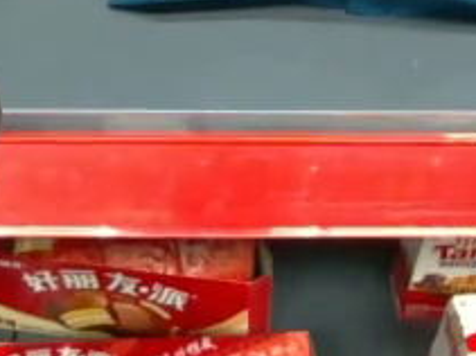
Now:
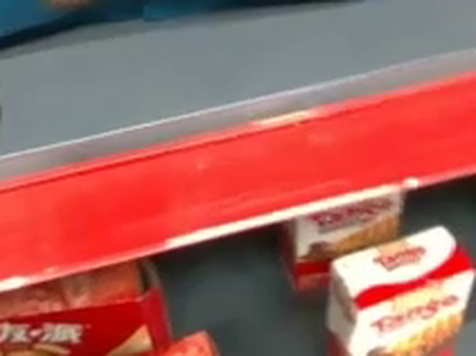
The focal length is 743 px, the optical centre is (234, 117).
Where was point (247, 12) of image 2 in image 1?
[449, 24]
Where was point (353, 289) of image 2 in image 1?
[467, 329]
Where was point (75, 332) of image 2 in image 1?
[181, 299]
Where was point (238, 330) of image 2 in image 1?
[334, 339]
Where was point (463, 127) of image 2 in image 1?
out of view
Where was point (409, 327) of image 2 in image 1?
out of view
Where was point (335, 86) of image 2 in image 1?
out of view
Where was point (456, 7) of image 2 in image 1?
out of view
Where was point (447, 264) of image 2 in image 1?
out of view
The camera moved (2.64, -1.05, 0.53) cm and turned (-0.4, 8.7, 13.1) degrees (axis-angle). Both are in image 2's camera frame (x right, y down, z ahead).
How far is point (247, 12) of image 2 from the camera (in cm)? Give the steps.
In image 1: (449, 24)
Lens distortion: small
Without the rotation = (449, 24) rotated by (0.4, -8.7, -13.1) degrees = (306, -11)
Parallax in x = 306 − 247 = 59 px
Pixels from centre = 306 − 234 = 72 px
Depth = (focal length × move right − pixels from centre × move ahead) / parallax = (743 × 2.64 − 72 × 0.53) / 59 = (1961.52 − 38.16) / 59 = 1923.36 / 59 = 32.6 cm
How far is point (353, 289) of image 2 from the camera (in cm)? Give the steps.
In image 1: (467, 329)
Lens distortion: small
Without the rotation = (467, 329) rotated by (0.4, -8.7, -13.1) degrees = (388, 272)
Parallax in x = 388 − 353 = 35 px
Pixels from centre = 388 − 234 = 154 px
Depth = (focal length × move right − pixels from centre × move ahead) / parallax = (743 × 2.64 − 154 × 0.53) / 35 = (1961.52 − 81.62) / 35 = 1879.9 / 35 = 53.7 cm
